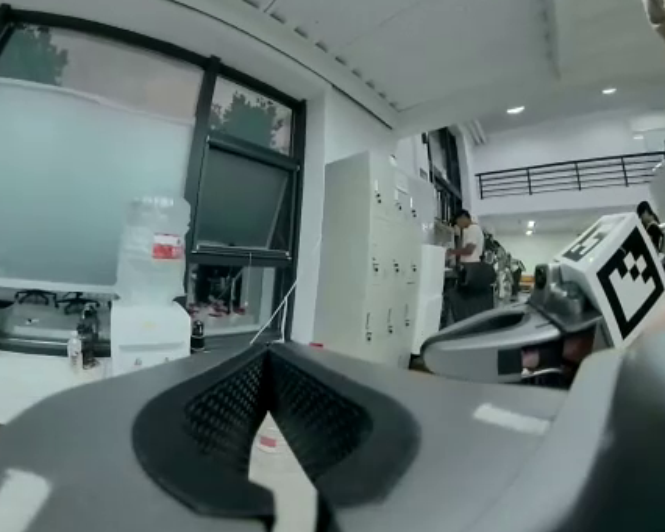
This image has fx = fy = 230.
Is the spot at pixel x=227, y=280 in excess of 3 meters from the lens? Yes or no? no
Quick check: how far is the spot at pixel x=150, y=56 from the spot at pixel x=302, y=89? As the crow flies, the spot at pixel x=150, y=56 to the spot at pixel x=302, y=89 is 1.35 meters.
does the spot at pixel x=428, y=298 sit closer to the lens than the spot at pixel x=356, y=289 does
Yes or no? no
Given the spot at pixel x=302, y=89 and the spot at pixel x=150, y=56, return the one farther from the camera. From the camera's viewpoint, the farther of the spot at pixel x=302, y=89 and the spot at pixel x=150, y=56 is the spot at pixel x=302, y=89.
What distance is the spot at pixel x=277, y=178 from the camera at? The scene depth at the spot at pixel x=277, y=178 is 1.90 meters.
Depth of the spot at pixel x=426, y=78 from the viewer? Seen from the camera, the spot at pixel x=426, y=78 lies at a depth of 2.05 meters.
